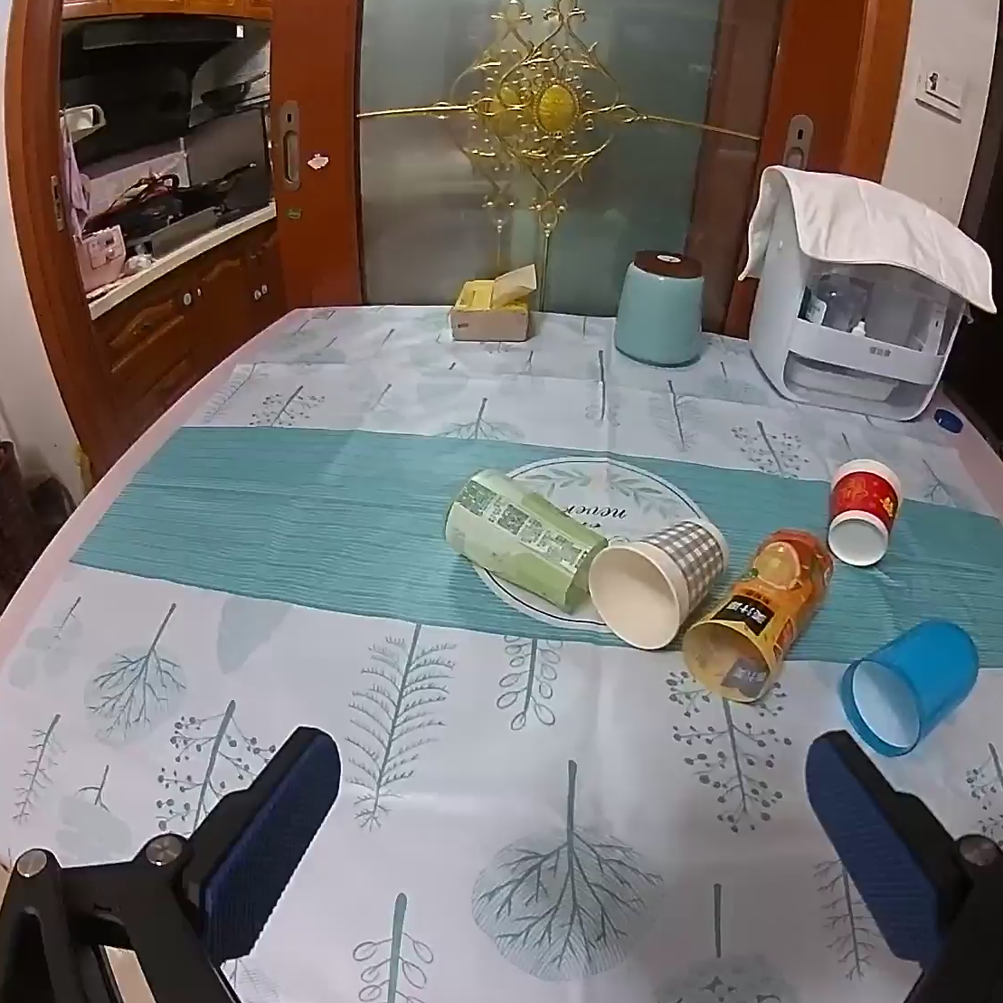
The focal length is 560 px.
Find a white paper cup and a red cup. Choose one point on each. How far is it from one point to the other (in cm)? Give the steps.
White paper cup: at (646, 584), depth: about 35.8 cm
Red cup: at (867, 487), depth: about 44.2 cm
Offset in the image plane: about 22.8 cm
Depth offset = 44.2 - 35.8 = 8.4 cm
Total distance = sqrt(offset in the image plane^2 + depth offset^2) = sqrt(22.8^2 + 8.4^2) = 24.3 cm
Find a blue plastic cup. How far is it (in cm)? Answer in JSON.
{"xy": [907, 686], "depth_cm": 29.8}
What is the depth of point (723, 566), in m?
0.394
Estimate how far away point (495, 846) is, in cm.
27.5
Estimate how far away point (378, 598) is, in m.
0.390
